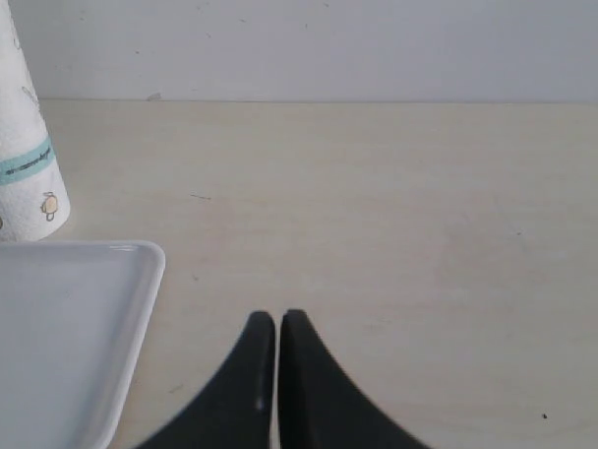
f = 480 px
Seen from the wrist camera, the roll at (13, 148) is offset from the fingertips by 8.1 inches left.
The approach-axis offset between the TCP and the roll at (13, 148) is 10.9 inches.
